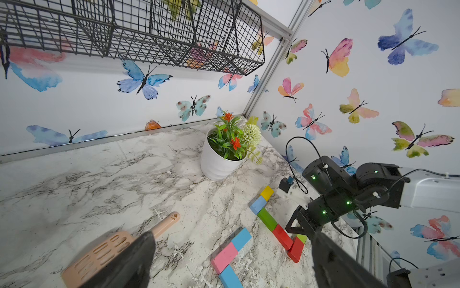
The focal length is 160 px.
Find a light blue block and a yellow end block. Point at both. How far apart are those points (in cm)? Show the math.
Light blue block: at (241, 238), depth: about 40.7 cm
Yellow end block: at (267, 192), depth: about 55.4 cm
Difference in the image plane: about 11.9 cm
Depth difference = 55.4 - 40.7 = 14.7 cm
Straight-line distance = sqrt(difference in the image plane^2 + depth difference^2) = sqrt(11.9^2 + 14.7^2) = 18.9 cm
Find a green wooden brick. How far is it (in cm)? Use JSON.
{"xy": [264, 215], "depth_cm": 48.5}
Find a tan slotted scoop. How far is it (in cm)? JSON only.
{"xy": [80, 271], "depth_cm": 25.1}
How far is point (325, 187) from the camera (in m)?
0.350
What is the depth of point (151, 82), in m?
0.449
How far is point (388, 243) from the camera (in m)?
0.653
